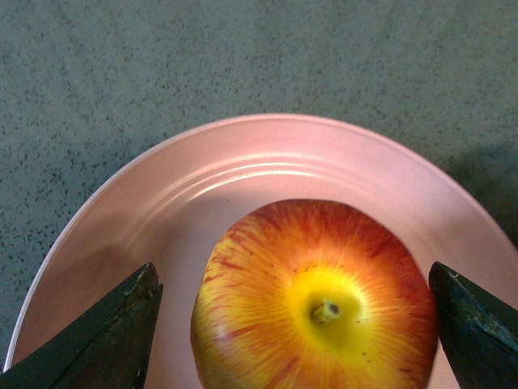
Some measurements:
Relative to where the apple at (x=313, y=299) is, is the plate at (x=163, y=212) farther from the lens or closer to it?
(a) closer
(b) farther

b

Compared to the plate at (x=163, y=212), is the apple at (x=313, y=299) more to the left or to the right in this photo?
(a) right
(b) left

a

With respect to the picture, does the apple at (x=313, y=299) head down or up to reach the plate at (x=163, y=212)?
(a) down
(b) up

b

